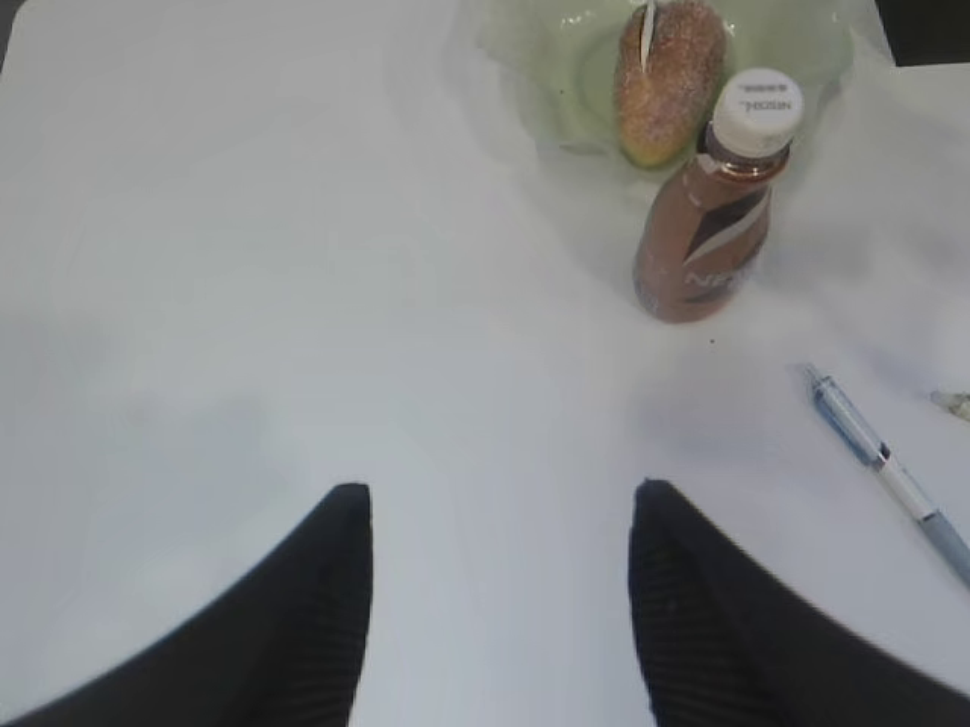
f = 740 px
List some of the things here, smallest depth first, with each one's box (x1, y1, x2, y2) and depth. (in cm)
1. brown plastic bottle: [634, 68, 802, 323]; 33.8 cm
2. pen: [803, 365, 970, 588]; 39.8 cm
3. brown bread roll: [614, 0, 726, 167]; 42.6 cm
4. green bowl: [480, 0, 852, 156]; 49.9 cm

